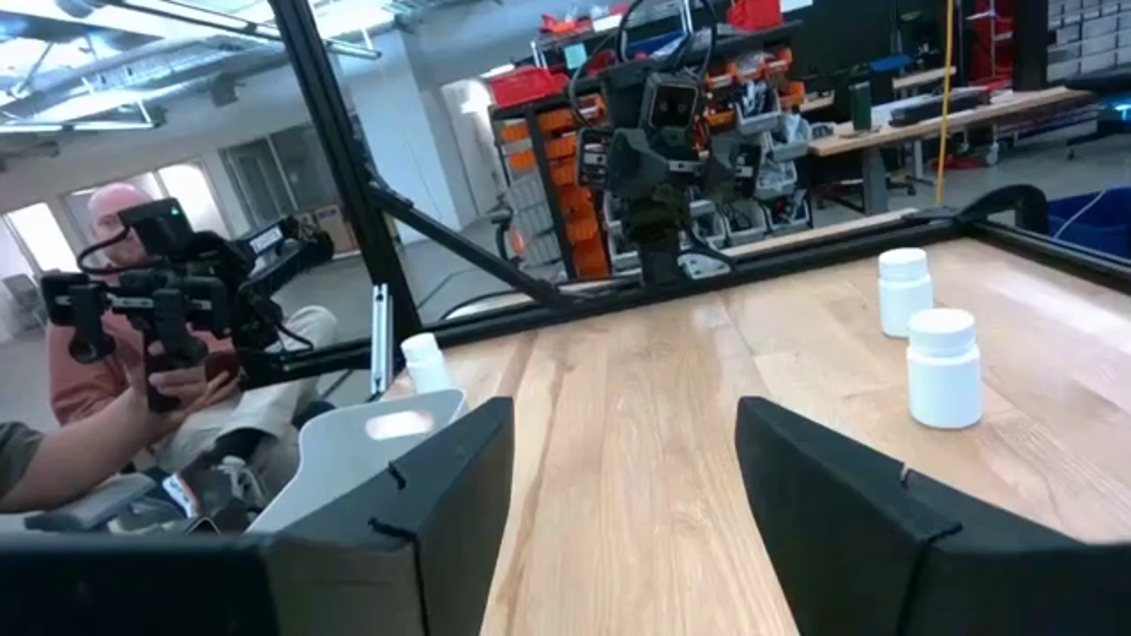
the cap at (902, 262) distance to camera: 48 cm
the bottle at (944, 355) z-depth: 35 cm
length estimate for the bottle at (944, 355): 8 cm
